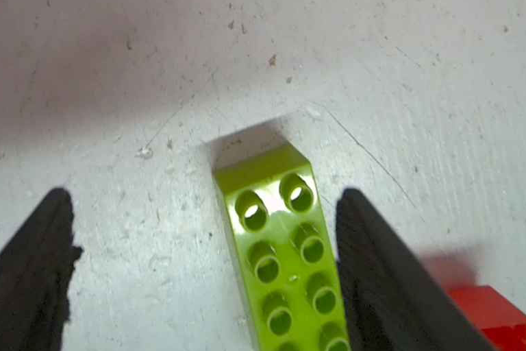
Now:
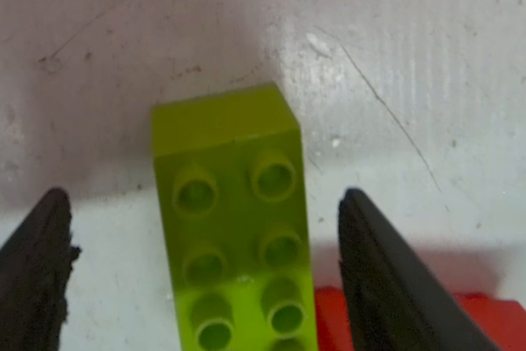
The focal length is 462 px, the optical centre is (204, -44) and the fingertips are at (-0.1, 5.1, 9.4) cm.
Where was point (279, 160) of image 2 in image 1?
[302, 185]
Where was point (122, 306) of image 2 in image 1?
[208, 336]
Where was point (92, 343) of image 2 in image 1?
out of view
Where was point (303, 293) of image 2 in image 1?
[333, 281]
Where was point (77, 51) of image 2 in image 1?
[162, 140]
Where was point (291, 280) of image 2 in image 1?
[323, 273]
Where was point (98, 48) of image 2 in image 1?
[175, 136]
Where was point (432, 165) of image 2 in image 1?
[405, 188]
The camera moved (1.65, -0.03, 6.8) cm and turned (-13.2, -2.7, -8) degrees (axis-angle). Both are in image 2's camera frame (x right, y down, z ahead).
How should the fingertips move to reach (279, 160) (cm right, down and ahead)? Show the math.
Match in image 1: (302, 185)
Lens distortion: small, but non-square pixels can throw off triangulation
Estimated depth ≈ 9.4 cm
Right of the camera ≈ 1.5 cm
Down from the camera ≈ 3.9 cm
Offset = (right, down, depth) - fingertips = (1.5, 3.9, 9.4) - (-0.1, 5.1, 9.4) = (1.6, -1.2, 0.0) cm
Would closing now pinch that exact spot? maybe
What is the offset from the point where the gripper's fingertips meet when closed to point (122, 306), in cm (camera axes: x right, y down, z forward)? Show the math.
Match in image 1: (208, 336)
Lens distortion: small
Without the rotation = (208, 336) rotated by (13.2, 2.7, 8) degrees = (189, 183)
Shift in y = 183 - 306 = -123 px
Pixels from centre = 183 - (-44) = 227 px
Depth = (focal length · move down - pixels from centre · move ahead) / shift = (462 · (-0.03) - 227 · 6.8) / (-123) = (-13.86 - 1543.6) / (-123) = -1557.46 / (-123) = 12.7 cm
Right of the camera ≈ -2.2 cm
Down from the camera ≈ 9.0 cm
Offset = (right, down, depth) - fingertips = (-2.2, 9.0, 12.7) - (-0.1, 5.1, 9.4) = (-2.1, 3.9, 3.3) cm
Would closing now pinch that exact spot? no
